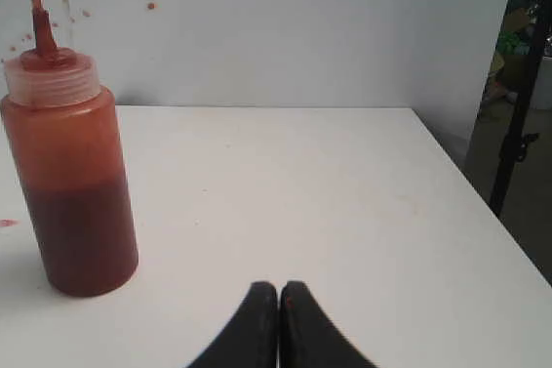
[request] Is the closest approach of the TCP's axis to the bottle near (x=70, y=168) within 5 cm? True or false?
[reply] False.
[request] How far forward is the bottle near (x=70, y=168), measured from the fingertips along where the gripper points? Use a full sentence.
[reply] In the pointing direction, the distance still to close between the jaws and the bottle near (x=70, y=168) is 7.5 in.
